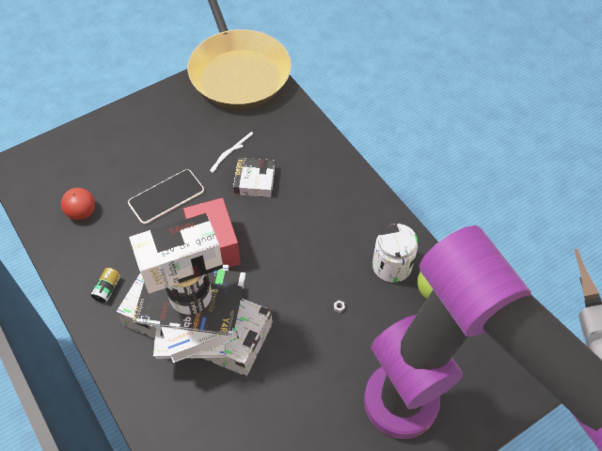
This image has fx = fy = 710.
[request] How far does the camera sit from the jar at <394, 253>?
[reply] 1.32 metres
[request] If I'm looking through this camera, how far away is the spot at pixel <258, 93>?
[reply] 1.66 metres
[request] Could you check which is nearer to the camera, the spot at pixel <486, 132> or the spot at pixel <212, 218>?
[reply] the spot at pixel <212, 218>
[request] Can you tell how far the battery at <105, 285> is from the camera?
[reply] 1.36 metres
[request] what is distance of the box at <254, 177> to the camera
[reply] 1.50 metres
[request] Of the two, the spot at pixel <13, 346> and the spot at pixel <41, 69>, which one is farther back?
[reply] the spot at pixel <41, 69>
